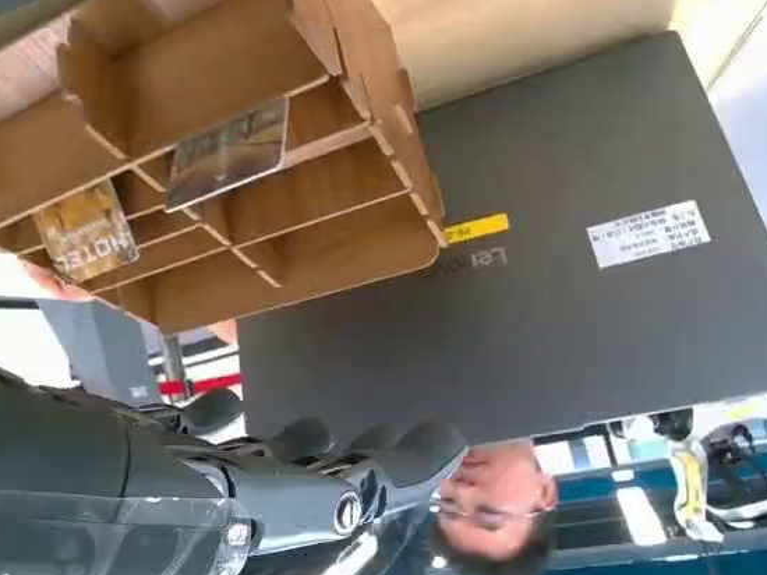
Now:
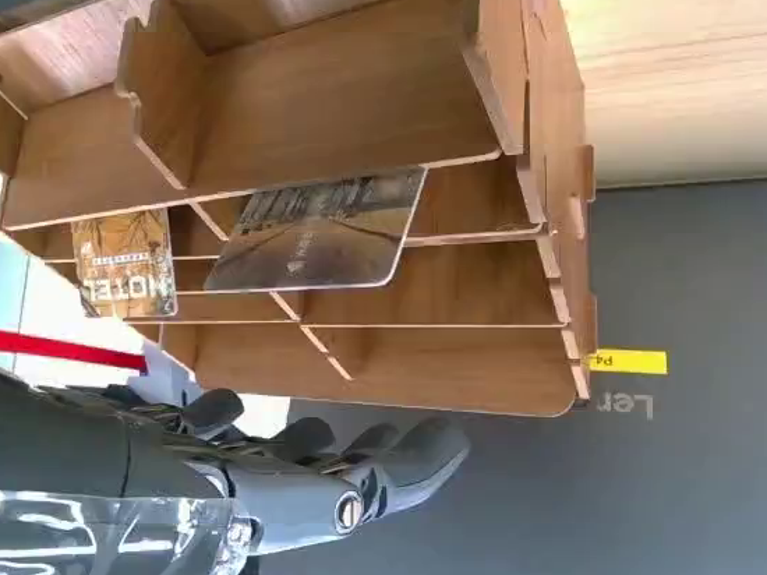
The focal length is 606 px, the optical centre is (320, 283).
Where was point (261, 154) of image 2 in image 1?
[175, 118]
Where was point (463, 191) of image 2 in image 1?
[318, 116]
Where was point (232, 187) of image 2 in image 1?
[160, 146]
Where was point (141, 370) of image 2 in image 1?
hidden
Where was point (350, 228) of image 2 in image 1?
[250, 144]
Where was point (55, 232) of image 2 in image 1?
[21, 226]
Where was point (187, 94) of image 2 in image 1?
[108, 90]
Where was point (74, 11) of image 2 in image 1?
[5, 50]
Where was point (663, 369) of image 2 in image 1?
[506, 225]
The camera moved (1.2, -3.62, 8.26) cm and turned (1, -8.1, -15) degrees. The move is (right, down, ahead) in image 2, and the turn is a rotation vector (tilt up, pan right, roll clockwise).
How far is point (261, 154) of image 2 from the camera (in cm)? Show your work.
Match in image 1: (175, 118)
Lens distortion: small
Without the rotation = (175, 118) rotated by (-1, 8.1, 15) degrees = (307, 112)
Shift in x = 307 − 261 = 46 px
Pixels from centre = 307 − 320 = -13 px
Depth = (focal length × move right − pixels from centre × move ahead) ÷ shift = (606 × 1.2 − (-13) × 8.26) ÷ 46 = (727.2 − (-107.38)) ÷ 46 = 834.58 ÷ 46 = 18.1 cm
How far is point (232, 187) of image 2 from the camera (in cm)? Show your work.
Match in image 1: (160, 146)
Lens distortion: small
Without the rotation = (160, 146) rotated by (-1, 8.1, 15) degrees = (286, 135)
Shift in x = 286 − 232 = 54 px
Pixels from centre = 286 − 320 = -34 px
Depth = (focal length × move right − pixels from centre × move ahead) ÷ shift = (606 × 1.2 − (-34) × 8.26) ÷ 54 = (727.2 − (-280.84)) ÷ 54 = 1008.04 ÷ 54 = 18.7 cm
